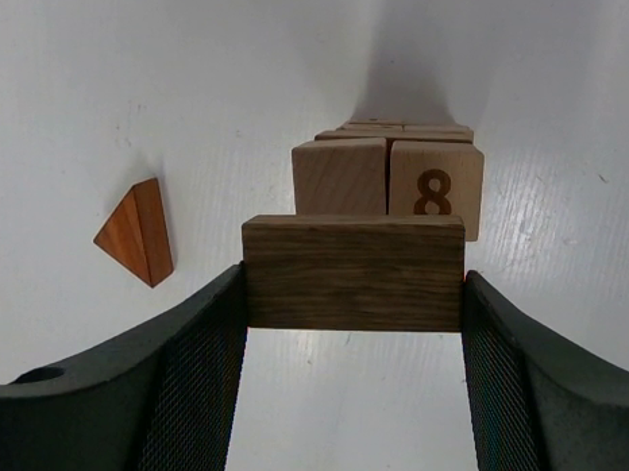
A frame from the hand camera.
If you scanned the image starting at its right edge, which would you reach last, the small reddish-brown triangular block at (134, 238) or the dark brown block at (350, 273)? The small reddish-brown triangular block.
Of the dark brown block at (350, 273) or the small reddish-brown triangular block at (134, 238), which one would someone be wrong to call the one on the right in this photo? The small reddish-brown triangular block.
